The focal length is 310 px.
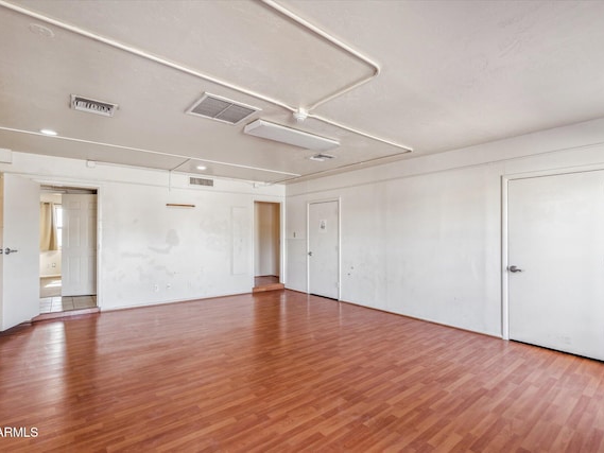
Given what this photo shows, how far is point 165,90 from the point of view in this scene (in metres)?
2.56

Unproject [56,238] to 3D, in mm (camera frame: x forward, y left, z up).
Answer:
(8746, 7007, -335)

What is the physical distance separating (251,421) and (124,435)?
32.8 inches

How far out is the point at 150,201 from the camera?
581cm

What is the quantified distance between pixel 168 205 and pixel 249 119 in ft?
11.7

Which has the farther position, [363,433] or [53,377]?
[53,377]

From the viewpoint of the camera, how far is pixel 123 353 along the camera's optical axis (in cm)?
347

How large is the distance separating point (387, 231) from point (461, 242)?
4.05 ft

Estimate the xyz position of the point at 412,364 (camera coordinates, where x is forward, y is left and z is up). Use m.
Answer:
(3.18, -1.15, -1.43)

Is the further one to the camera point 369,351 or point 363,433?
point 369,351

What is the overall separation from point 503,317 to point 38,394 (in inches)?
197

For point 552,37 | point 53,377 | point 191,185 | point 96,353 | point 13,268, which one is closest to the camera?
point 552,37

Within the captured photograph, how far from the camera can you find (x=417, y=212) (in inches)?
193

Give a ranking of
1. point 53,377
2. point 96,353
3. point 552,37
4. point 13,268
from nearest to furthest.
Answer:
point 552,37 → point 53,377 → point 96,353 → point 13,268

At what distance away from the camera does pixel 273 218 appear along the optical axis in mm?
9366

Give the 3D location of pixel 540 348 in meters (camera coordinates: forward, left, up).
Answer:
(3.64, -2.83, -1.45)

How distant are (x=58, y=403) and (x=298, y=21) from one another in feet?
10.7

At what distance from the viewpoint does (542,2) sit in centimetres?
160

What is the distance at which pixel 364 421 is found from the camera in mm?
2215

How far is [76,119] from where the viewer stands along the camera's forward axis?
322 centimetres

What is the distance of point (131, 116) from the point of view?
312 cm

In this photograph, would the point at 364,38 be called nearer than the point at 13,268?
Yes

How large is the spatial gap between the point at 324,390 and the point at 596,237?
3311 mm
